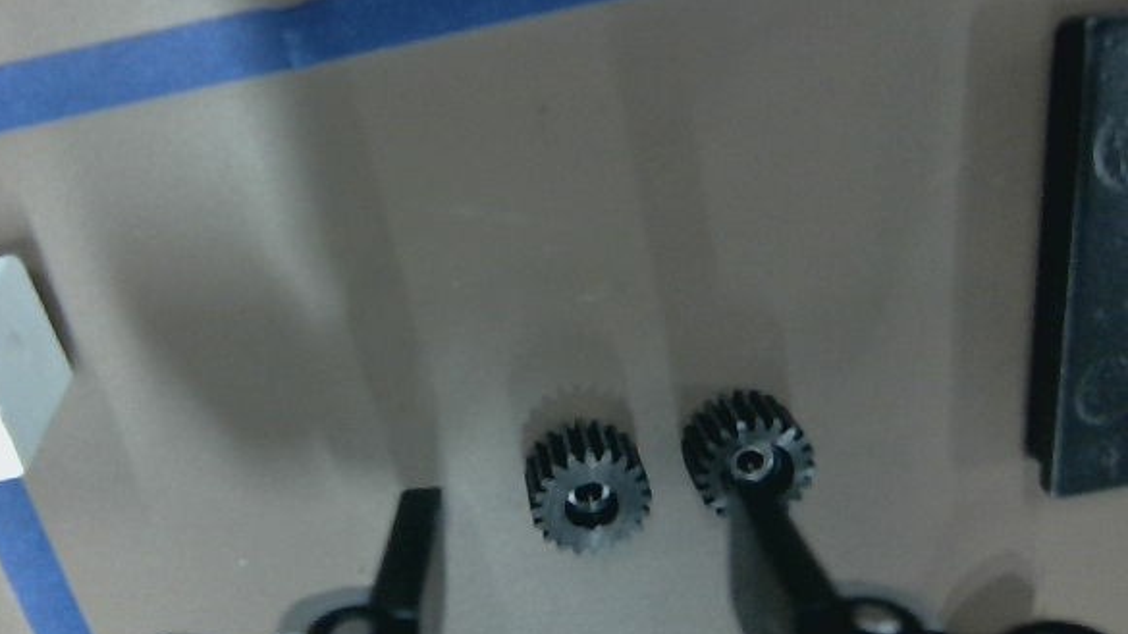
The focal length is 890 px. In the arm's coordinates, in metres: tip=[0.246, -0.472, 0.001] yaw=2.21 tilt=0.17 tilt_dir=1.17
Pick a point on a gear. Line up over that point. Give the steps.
Gear: at (590, 496)
Going straight down, the gripper lands at: (585, 535)
Gap right in the image ~ 0.001 m
Gap up in the image ~ 0.007 m
Image right, in the arm's axes = (cos(yaw), sin(yaw)) = (cos(2.21), sin(2.21)) = (-0.597, 0.803)
Image up, in the arm's axes = (-sin(yaw), cos(yaw)) = (-0.803, -0.597)
Move = gap right * image right + gap up * image up = 0.001 * (-0.597, 0.803) + 0.007 * (-0.803, -0.597) = (-0.006, -0.003) m
Goal = tip + move = (0.246, -0.472) + (-0.006, -0.003) = (0.240, -0.475) m
Length of the move = sqrt((-0.006)**2 + (-0.003)**2) = 0.007 m
Lined up to begin with (within 0.02 m)? 0.007 < 0.02, so yes
